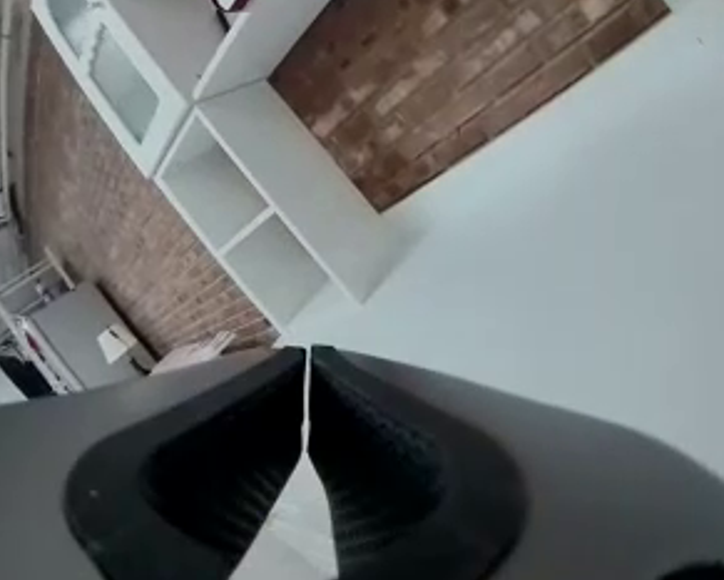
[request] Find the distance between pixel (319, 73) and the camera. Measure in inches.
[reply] Maybe 30 in.
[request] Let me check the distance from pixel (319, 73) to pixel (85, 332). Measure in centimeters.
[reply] Straight line: 242 cm.
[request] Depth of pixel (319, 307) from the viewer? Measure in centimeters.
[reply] Around 90 cm.
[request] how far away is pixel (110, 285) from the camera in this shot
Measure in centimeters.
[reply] Maybe 232 cm.
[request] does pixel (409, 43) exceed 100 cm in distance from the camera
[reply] no
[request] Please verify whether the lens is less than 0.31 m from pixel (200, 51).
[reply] no
